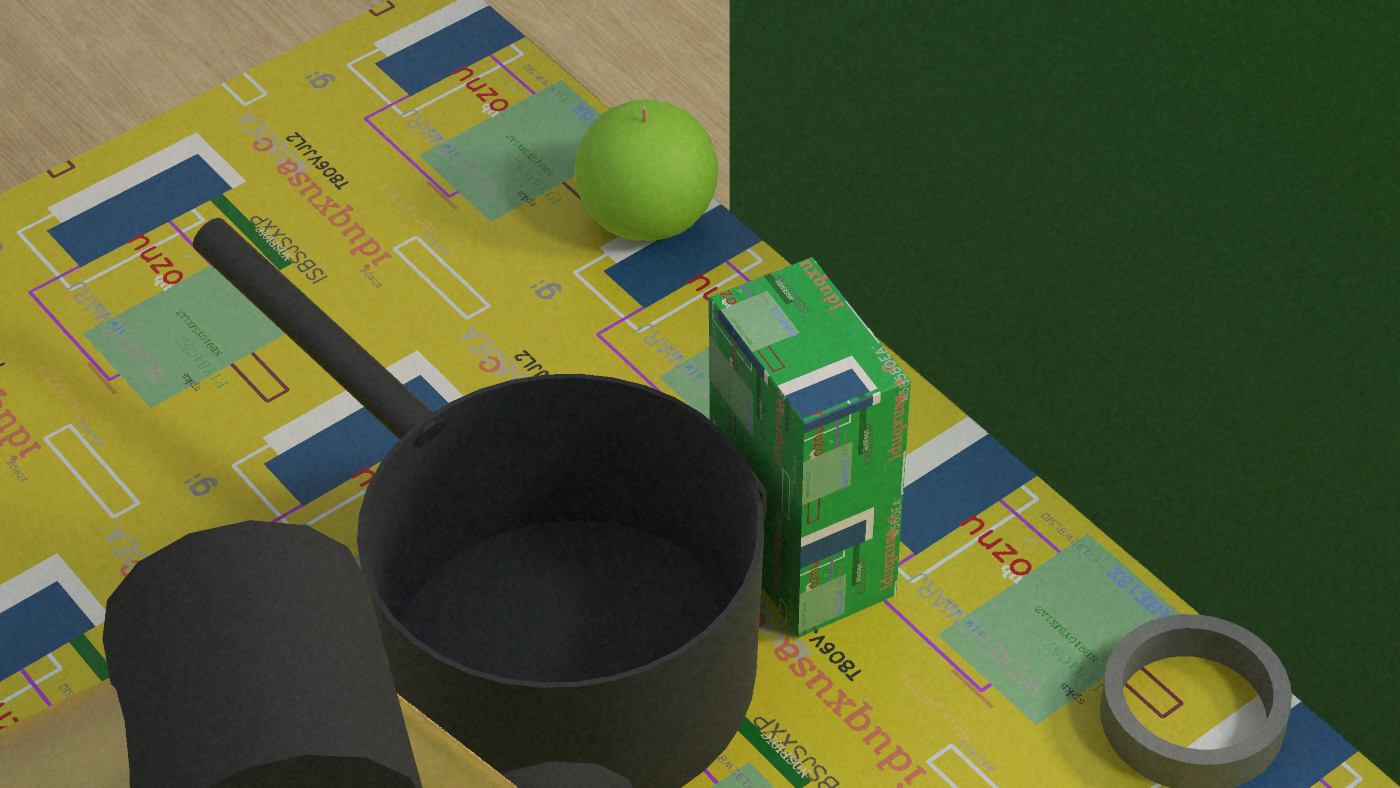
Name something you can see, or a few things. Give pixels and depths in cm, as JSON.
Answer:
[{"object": "box", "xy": [813, 439], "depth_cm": 140.9}, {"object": "pot", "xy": [548, 555], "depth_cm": 155.6}]

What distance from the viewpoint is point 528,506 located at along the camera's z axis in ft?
5.117

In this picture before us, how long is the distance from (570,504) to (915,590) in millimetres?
191

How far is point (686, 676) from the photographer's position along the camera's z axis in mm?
1391

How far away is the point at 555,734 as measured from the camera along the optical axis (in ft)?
4.561

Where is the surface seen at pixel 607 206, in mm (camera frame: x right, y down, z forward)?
(-53, -108, 1679)

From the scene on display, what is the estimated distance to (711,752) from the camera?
146.2 centimetres

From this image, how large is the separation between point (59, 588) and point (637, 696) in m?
0.357

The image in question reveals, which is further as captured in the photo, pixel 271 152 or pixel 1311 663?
pixel 1311 663

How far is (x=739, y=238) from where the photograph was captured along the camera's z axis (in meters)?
1.723

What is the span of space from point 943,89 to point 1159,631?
565 mm

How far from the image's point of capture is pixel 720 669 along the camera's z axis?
4.645ft

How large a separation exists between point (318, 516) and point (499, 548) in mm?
104

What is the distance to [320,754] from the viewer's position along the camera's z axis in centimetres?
101.3

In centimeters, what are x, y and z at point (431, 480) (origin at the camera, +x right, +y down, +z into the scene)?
(-13.9, 4.5, 150.2)

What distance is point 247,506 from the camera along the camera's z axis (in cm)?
158.6

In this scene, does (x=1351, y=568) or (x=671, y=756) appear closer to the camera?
(x=671, y=756)
